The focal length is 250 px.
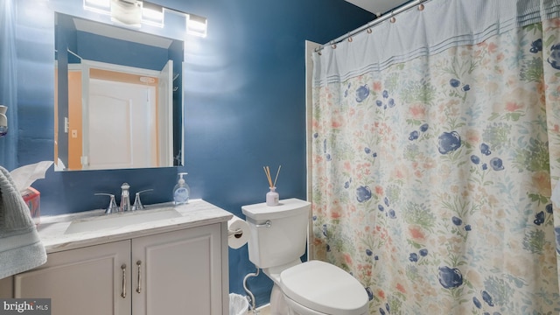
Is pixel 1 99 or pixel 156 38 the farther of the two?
pixel 156 38

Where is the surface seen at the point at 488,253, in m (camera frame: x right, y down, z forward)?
(0.93, 0.43, 1.11)

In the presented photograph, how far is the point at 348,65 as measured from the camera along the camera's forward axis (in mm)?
1732

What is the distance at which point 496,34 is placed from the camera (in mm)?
1068

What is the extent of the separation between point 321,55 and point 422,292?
1693mm

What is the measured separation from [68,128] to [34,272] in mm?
659

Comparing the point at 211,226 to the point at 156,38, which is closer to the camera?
the point at 211,226

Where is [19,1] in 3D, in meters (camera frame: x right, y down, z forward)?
(-1.16, -0.70, 1.11)

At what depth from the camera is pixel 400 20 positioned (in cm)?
140

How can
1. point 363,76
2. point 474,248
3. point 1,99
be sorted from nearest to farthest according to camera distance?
point 1,99, point 474,248, point 363,76

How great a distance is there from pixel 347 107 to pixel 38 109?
1.69m

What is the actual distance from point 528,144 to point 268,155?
53.2 inches

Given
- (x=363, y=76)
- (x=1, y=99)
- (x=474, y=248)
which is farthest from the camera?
(x=363, y=76)

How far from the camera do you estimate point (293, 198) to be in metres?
1.94

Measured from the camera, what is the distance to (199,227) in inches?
43.6

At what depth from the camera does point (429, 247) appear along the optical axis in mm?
1296

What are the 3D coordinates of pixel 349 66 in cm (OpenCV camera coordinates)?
(48, -63, 173)

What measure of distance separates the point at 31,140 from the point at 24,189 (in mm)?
398

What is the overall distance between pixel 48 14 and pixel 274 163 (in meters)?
1.43

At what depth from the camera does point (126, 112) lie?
1308 mm

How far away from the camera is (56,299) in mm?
853

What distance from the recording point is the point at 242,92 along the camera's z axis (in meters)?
1.68

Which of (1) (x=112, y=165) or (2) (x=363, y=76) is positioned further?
(2) (x=363, y=76)
